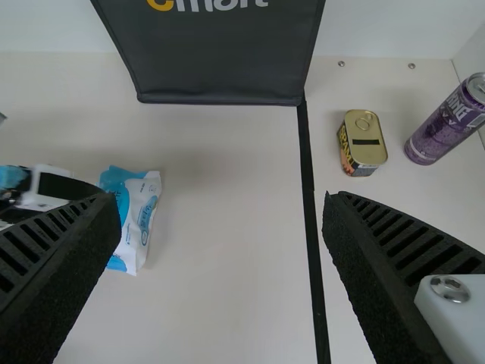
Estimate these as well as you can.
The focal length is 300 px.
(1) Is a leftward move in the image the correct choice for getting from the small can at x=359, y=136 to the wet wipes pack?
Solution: yes
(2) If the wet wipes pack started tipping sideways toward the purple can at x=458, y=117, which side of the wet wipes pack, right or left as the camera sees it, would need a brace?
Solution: right
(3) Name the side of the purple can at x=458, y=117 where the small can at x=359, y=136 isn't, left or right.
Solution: right
